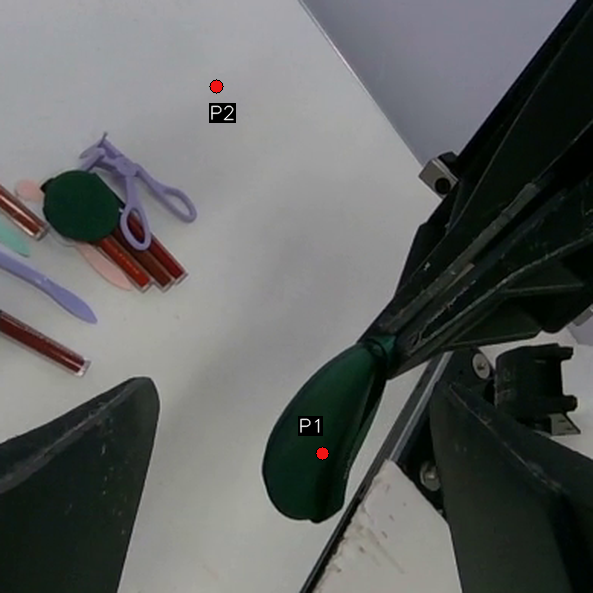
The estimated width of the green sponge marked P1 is two centimetres.
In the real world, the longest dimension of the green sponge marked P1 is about four centimetres.
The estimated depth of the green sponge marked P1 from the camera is fourteen centimetres.
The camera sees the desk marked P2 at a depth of fifty-six centimetres.
